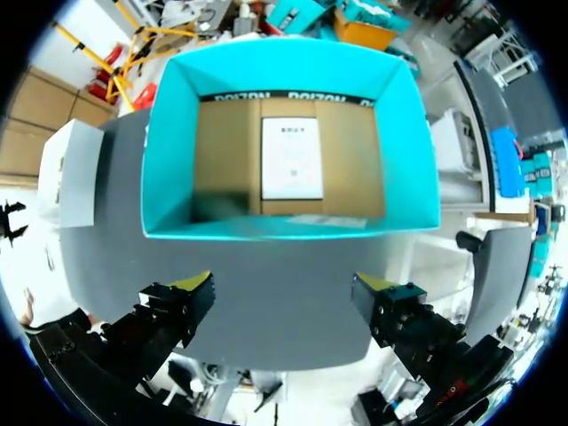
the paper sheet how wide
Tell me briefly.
Probably around 113 mm.

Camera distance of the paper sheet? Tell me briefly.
Roughly 347 mm.

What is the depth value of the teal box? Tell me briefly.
Depth: 280 mm.

